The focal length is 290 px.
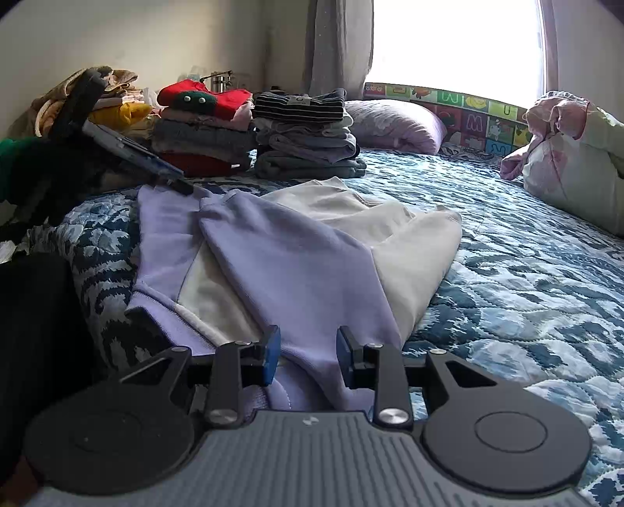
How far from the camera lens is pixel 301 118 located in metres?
0.544

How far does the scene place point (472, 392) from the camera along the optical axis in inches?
2.34

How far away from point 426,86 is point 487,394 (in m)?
1.994

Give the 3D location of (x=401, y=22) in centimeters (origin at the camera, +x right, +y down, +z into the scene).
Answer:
(62.4, -162.4, 137.8)

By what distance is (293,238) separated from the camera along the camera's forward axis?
0.916 ft

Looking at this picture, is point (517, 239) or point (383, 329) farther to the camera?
point (517, 239)

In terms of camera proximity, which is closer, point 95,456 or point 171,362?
point 95,456

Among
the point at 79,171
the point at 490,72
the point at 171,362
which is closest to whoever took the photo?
the point at 171,362

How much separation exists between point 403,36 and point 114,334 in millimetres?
2150

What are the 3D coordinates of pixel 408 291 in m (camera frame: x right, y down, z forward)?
(0.075, 0.021, 0.208)

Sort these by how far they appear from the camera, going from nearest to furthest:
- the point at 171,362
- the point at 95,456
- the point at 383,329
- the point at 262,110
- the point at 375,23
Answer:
the point at 95,456
the point at 171,362
the point at 383,329
the point at 262,110
the point at 375,23

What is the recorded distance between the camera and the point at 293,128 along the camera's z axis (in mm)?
564

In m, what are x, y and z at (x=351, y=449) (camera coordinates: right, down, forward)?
(0.008, 0.036, 0.047)

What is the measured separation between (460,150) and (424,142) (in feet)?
1.642

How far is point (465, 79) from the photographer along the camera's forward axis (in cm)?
136.1

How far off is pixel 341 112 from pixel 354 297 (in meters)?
0.462

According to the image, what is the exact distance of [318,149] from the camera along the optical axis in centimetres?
57.2

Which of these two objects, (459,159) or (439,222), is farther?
(459,159)

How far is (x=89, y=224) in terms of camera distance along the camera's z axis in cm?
34.7

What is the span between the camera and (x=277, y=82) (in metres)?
2.063

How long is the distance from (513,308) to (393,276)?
118 millimetres

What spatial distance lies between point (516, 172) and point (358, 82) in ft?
4.039

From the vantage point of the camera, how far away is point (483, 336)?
181 millimetres
